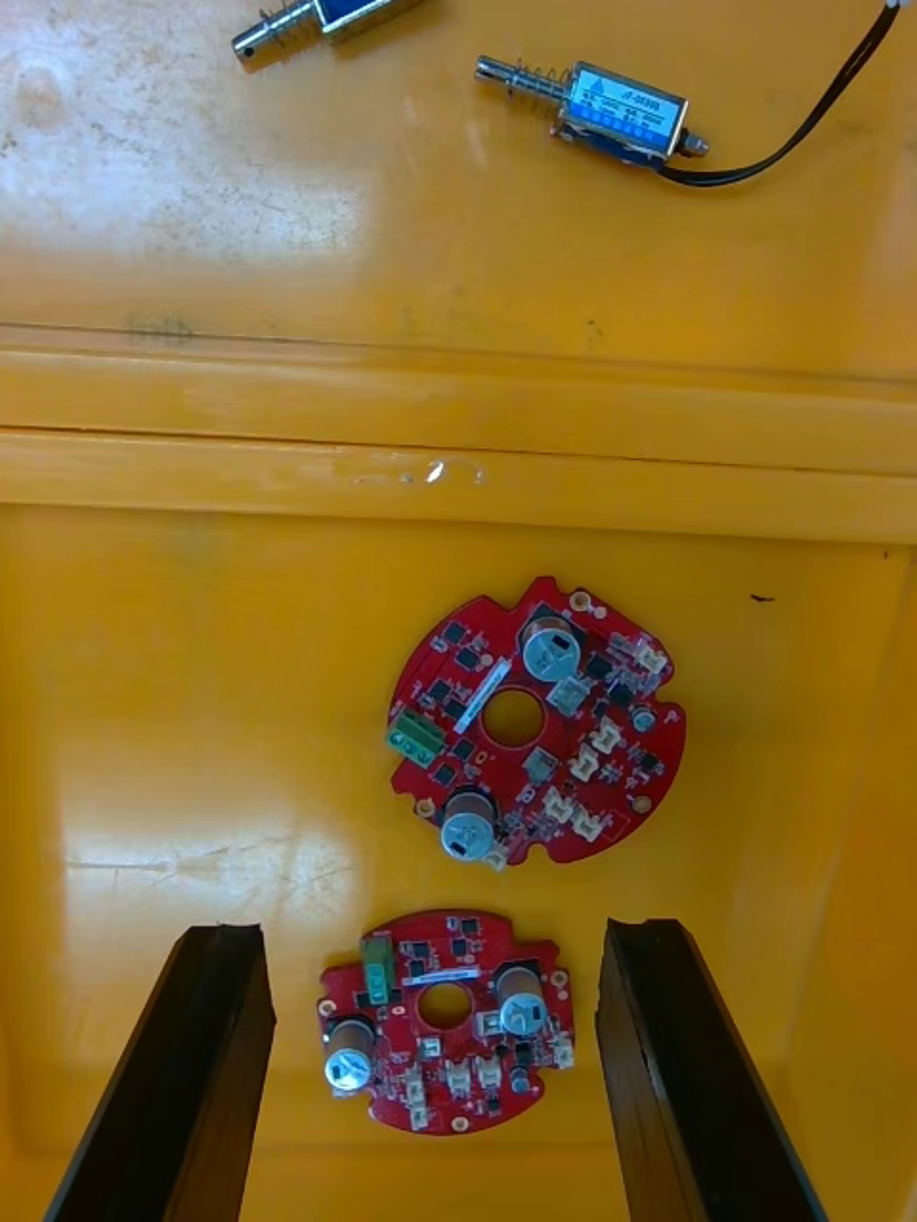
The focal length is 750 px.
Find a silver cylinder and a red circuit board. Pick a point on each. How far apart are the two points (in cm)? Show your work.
Silver cylinder: pixel (520, 999), depth: about 25.3 cm
Red circuit board: pixel (402, 1051), depth: about 27.1 cm
Offset in the image plane: about 5.0 cm
Depth offset = 27.1 - 25.3 = 1.8 cm
Straight-line distance = sqrt(offset in the image plane^2 + depth offset^2) = sqrt(5.0^2 + 1.8^2) = 5.3 cm
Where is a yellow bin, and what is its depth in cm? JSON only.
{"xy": [249, 405], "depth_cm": 15.0}
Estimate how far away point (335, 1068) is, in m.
0.258
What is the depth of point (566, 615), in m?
0.227
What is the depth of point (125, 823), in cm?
24.9
